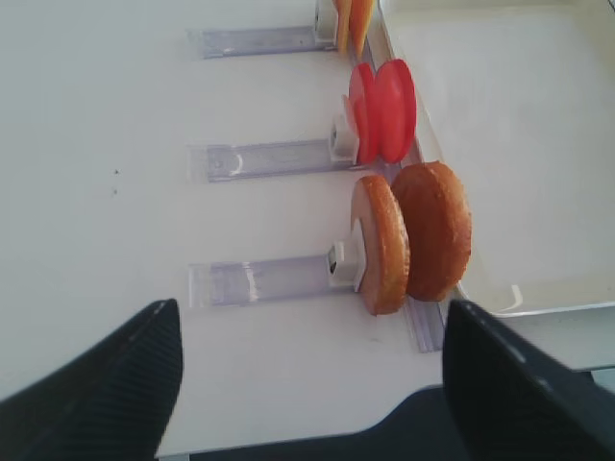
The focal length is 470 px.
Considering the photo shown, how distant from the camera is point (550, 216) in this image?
15.98 inches

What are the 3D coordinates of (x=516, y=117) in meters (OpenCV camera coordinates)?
(0.200, -0.088, 0.457)

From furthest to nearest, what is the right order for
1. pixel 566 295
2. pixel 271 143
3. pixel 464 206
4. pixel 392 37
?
1. pixel 392 37
2. pixel 271 143
3. pixel 566 295
4. pixel 464 206

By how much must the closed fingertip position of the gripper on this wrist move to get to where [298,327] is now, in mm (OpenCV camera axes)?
(-9, 60, 230)

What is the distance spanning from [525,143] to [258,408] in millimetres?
330

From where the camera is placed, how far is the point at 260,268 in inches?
14.61

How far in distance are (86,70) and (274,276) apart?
28.6 centimetres

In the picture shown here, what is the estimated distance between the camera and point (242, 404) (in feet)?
1.063

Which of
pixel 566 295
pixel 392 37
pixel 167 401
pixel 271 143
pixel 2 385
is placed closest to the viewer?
pixel 167 401

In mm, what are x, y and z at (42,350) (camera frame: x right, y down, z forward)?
(-188, 99, 335)

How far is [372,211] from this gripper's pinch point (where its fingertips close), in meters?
0.177

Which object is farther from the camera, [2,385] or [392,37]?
[392,37]

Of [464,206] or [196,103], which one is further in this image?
[196,103]

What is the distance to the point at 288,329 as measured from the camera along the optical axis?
0.350 metres

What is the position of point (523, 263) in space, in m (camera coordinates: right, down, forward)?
(0.174, 0.044, 0.384)

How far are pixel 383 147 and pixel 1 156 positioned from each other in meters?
0.329

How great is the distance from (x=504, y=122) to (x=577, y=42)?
0.146m

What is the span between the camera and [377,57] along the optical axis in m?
0.482

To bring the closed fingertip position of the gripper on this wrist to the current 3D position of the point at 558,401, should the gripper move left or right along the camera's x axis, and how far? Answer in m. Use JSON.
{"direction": "right", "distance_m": 0.037}

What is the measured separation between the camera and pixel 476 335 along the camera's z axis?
98 millimetres

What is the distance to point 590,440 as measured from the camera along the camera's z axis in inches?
2.43

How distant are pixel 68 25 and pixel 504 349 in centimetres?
54.3

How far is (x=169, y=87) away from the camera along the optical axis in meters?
0.459

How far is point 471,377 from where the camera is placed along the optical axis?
10.1 cm

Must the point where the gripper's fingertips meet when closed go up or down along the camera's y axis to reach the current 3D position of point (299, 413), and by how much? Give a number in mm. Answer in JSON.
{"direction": "down", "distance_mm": 112}

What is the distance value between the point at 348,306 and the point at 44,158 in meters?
0.290

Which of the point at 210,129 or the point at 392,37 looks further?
the point at 392,37
